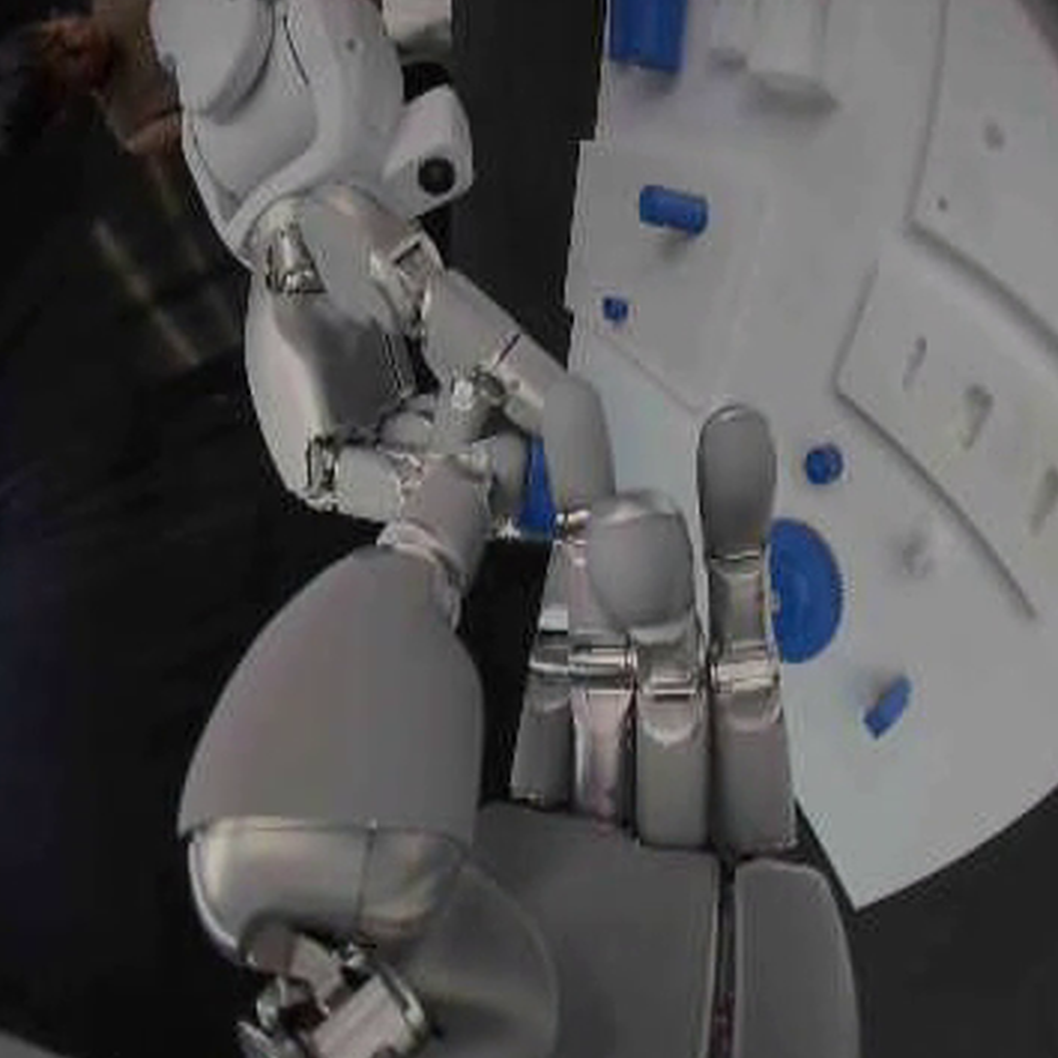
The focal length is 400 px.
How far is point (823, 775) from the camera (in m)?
0.170
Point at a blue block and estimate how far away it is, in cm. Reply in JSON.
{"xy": [661, 207], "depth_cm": 14.7}
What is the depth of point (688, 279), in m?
0.177
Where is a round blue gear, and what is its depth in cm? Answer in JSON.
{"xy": [808, 581], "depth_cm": 15.4}
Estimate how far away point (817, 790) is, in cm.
17.4
